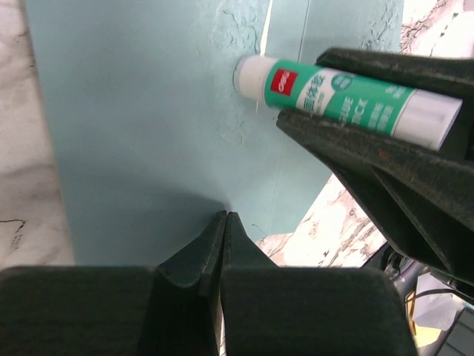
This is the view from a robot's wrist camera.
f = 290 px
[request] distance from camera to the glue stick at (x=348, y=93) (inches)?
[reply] About 3.6 inches
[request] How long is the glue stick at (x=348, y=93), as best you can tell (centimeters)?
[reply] About 7.7 centimeters
